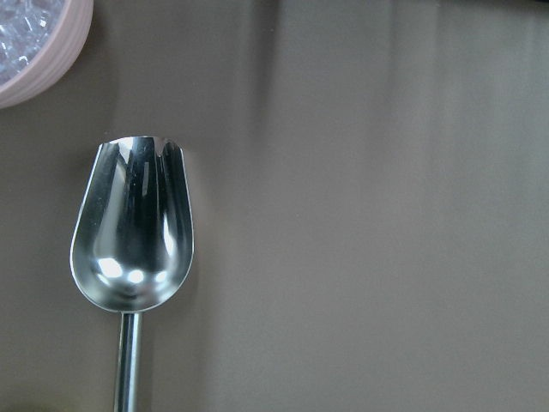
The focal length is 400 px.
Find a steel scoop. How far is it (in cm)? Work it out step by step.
Position in the image: (133, 228)
Edge pixels: (70, 258), (180, 285)
Apparent size = √((180 - 70)² + (285 - 258)²) = 113 px
True size ≈ 9.1 cm
Distance = focal length × true size / apparent size = 400 × 9.1 / 113 = 32.2 cm
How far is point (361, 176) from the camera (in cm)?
35.9
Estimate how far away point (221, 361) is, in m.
0.362
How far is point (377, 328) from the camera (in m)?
0.364
